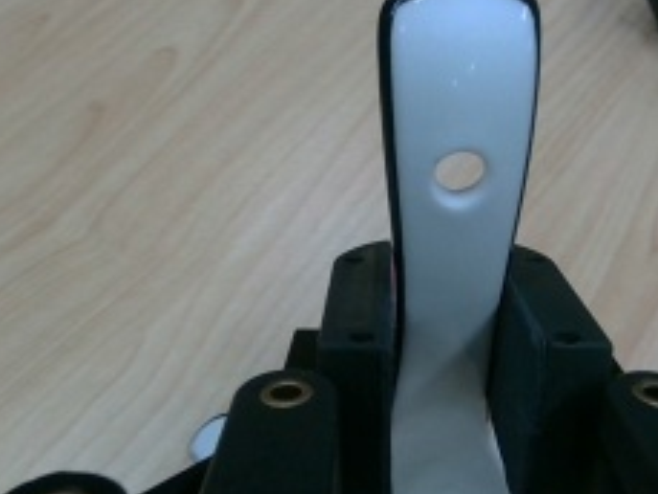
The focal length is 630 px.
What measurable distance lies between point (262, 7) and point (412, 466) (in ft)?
0.85

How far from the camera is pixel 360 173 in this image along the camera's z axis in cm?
25.0

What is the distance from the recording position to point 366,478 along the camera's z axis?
79mm

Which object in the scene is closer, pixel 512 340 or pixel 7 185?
pixel 512 340

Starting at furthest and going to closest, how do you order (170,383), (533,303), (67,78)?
(67,78) > (170,383) > (533,303)

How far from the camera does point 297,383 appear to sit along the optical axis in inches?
2.94

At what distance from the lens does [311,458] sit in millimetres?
62

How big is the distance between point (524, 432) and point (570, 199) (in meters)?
0.18

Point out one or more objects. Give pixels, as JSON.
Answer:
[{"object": "white ceramic spoon", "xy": [458, 147]}]

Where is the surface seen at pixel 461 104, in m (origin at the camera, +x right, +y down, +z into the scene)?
(0.017, -0.018, 0.079)

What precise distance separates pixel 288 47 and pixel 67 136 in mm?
102

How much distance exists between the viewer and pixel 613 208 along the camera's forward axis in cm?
23.5

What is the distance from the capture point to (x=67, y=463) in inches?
7.87

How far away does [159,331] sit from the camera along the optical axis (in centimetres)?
22.1

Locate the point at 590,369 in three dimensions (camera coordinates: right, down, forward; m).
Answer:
(0.032, 0.015, 0.073)

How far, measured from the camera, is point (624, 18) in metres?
0.29

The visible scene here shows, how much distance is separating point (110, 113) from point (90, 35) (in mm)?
51

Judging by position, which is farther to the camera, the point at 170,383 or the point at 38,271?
the point at 38,271
